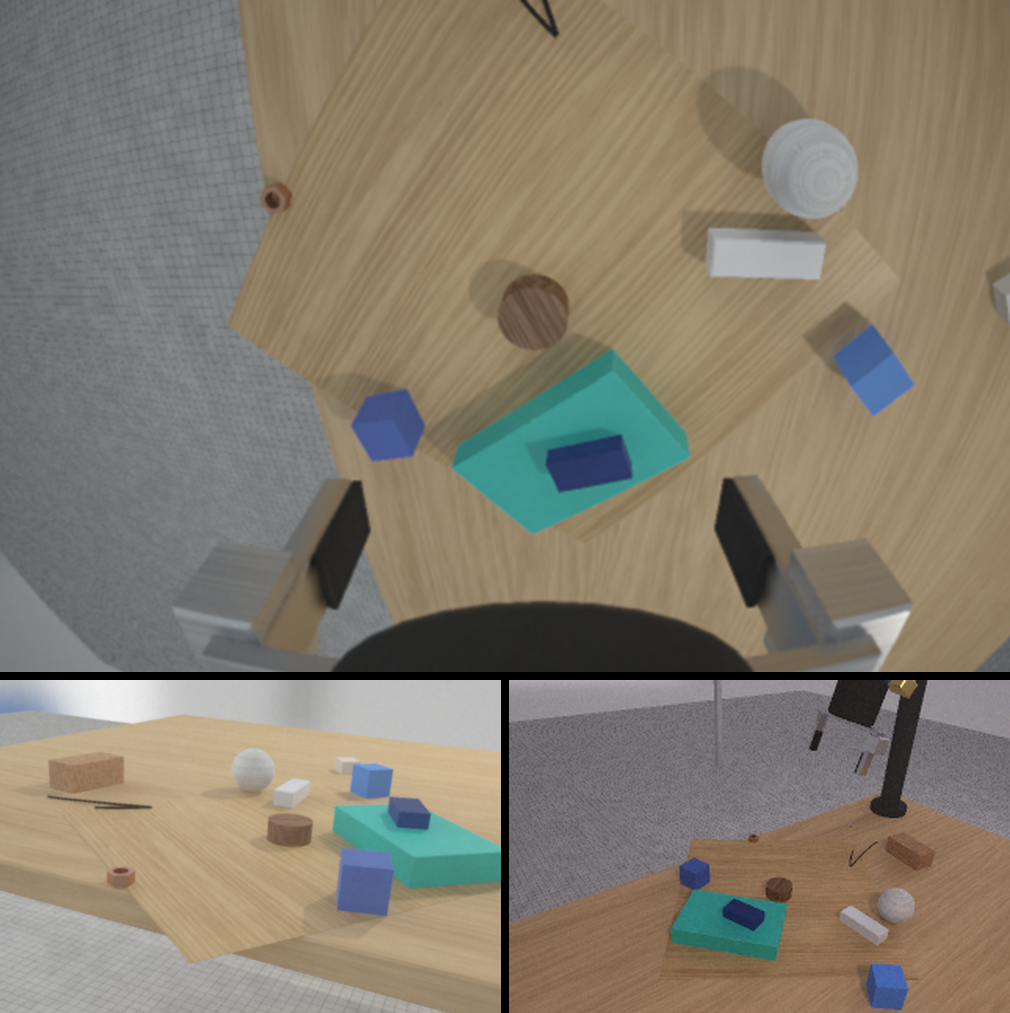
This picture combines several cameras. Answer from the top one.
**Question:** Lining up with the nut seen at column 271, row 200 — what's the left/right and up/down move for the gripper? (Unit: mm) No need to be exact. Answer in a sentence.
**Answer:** I'd say 188 millimeters to the left and 63 millimeters up.

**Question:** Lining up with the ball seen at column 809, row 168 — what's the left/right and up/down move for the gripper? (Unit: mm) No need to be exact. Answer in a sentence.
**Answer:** I'd say 139 millimeters to the right and 88 millimeters up.

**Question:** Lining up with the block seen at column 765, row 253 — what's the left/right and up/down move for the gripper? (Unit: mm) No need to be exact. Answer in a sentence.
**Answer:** I'd say 136 millimeters to the right and 34 millimeters up.

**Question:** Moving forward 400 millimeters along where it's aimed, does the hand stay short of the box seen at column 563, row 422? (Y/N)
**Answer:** N.

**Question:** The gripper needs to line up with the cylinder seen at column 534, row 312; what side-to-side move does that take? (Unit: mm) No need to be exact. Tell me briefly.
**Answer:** Looks like 4 millimeters to the left.

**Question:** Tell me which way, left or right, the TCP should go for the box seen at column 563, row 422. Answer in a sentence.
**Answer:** Pretty sure it's right.

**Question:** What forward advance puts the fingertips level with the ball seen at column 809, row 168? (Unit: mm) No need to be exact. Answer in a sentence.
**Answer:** The ball seen at column 809, row 168 is 155 millimeters ahead.

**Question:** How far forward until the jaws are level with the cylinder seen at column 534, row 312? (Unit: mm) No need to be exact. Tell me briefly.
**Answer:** 227 millimeters along the approach axis.

